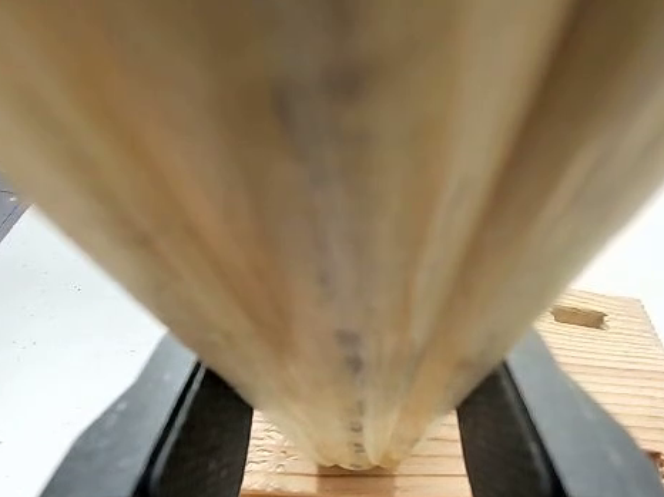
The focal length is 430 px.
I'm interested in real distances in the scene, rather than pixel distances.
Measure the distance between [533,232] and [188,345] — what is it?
0.164ft

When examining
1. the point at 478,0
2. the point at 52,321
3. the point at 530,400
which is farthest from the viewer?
the point at 52,321

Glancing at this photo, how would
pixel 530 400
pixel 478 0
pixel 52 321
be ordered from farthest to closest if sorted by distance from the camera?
pixel 52 321 > pixel 530 400 > pixel 478 0

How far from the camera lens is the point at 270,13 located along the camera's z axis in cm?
3.5

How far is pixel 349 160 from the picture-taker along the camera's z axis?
0.042 m

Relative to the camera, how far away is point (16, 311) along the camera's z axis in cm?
22.7

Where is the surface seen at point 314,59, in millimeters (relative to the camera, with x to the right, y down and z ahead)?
(-1, -15, 37)

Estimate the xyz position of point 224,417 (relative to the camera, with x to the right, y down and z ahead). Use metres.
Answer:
(-0.018, 0.029, 0.073)

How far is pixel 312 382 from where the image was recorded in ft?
0.223

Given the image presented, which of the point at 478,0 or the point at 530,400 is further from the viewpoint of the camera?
the point at 530,400

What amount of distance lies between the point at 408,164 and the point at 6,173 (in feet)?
0.128

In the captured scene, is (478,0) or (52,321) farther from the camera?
(52,321)

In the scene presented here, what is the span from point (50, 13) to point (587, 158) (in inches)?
1.91

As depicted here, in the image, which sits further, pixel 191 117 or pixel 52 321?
pixel 52 321

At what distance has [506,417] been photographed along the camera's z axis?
0.201 feet

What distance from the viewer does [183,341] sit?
6.5 cm

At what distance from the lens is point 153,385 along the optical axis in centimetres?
6.7

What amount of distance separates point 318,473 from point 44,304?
0.172 meters

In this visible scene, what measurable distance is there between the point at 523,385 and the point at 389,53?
1.98 inches

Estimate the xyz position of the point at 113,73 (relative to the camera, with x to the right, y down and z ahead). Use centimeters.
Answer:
(-1.8, -1.5, 4.0)

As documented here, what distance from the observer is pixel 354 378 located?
0.215ft

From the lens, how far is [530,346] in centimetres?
6.8
